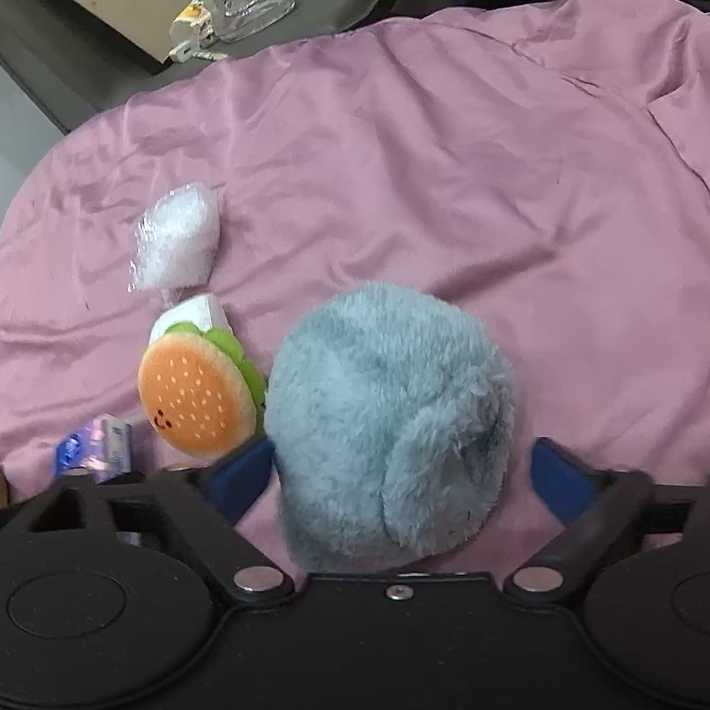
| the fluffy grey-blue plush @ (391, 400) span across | 6.8 cm |
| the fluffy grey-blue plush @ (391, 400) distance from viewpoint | 11.7 cm |
